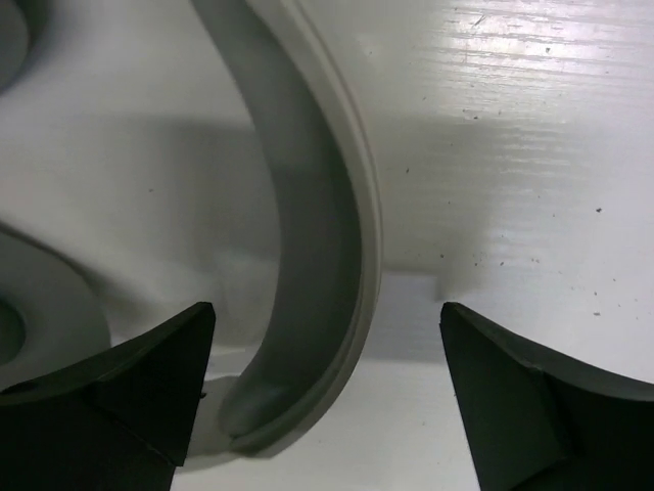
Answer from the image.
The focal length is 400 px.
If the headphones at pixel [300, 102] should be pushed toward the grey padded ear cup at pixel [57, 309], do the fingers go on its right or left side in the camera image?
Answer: Right
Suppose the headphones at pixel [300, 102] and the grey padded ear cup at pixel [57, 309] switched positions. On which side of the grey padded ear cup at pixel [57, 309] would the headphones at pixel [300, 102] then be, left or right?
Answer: Left
